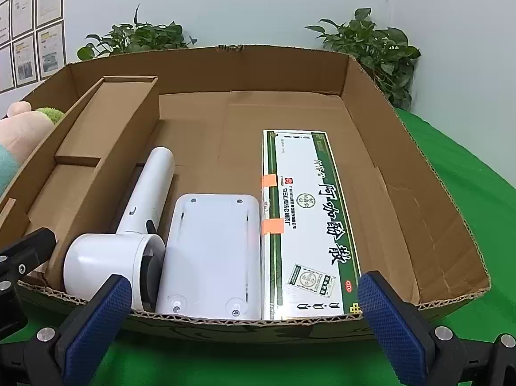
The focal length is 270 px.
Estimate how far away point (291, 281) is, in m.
0.152
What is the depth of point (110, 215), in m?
0.214
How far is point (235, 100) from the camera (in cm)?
36.7
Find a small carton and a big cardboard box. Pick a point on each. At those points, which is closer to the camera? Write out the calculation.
Small carton: at (310, 259), depth ≈ 16.1 cm
Big cardboard box: at (207, 105), depth ≈ 36.1 cm
Comparison: 16.1 < 36.1
Closer: small carton
